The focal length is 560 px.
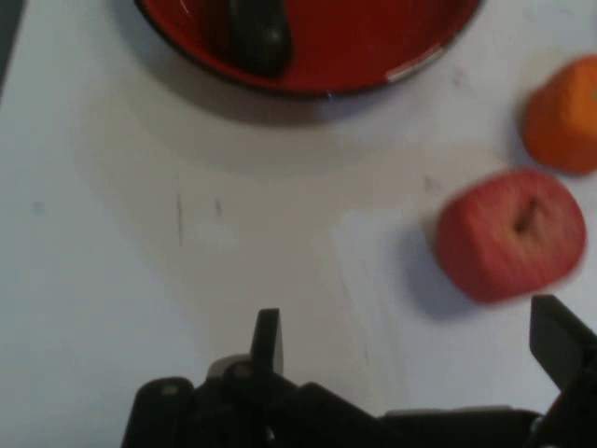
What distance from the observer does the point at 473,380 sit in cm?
32.2

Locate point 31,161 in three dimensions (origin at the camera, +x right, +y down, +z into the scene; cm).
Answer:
(-16.2, -3.7, 34.5)

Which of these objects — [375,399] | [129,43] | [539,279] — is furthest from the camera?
[129,43]

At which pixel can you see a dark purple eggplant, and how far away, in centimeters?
(256, 34), 33.1 centimeters

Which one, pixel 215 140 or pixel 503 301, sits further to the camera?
pixel 215 140

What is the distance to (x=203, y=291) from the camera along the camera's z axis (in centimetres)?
32.9

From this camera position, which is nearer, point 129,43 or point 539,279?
point 539,279

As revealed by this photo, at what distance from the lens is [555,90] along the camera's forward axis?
0.33 m

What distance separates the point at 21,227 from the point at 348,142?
0.663 ft

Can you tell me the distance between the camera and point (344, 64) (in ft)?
1.20

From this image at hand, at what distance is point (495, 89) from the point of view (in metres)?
0.37

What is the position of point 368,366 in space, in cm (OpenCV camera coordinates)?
(4.0, 8.1, 32.1)

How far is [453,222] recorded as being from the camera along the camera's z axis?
0.29 meters

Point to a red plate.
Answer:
(373,56)

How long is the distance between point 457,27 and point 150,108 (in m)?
0.19

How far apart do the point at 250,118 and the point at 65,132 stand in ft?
0.37

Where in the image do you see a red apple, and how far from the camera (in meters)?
[511, 233], 0.283 meters

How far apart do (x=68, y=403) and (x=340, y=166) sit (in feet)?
0.68

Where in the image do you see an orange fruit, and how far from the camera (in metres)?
[562,116], 0.317 metres

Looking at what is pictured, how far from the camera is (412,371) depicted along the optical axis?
12.65 inches

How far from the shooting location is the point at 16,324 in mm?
322
